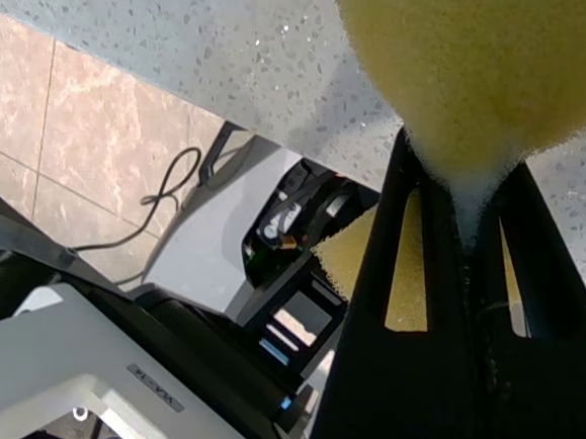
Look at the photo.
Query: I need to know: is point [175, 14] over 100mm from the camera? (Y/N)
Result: Y
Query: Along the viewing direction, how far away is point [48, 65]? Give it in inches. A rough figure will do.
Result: 59in
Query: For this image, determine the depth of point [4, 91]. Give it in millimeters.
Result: 1570mm
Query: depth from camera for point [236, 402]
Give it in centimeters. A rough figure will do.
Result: 43cm
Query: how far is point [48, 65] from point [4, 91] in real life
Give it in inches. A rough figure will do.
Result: 6in
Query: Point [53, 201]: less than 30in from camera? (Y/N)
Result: N
